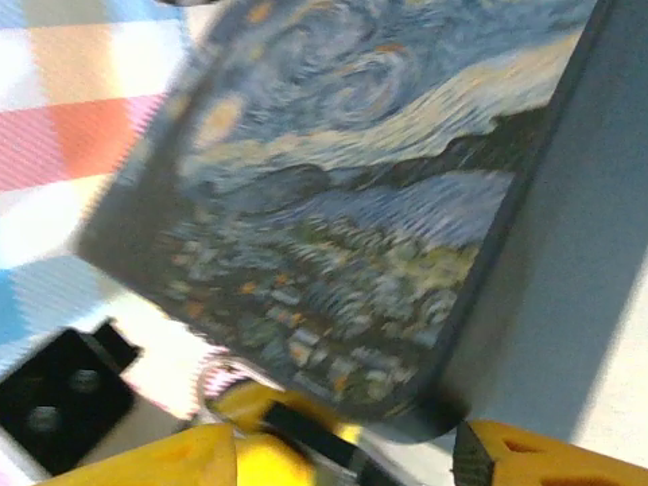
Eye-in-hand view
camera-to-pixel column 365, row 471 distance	0.446 m
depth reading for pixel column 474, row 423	0.085 m
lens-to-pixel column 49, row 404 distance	0.180 m
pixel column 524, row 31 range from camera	0.104 m
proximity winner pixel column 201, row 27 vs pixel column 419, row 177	pixel column 419, row 177
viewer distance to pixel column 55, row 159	0.636 m
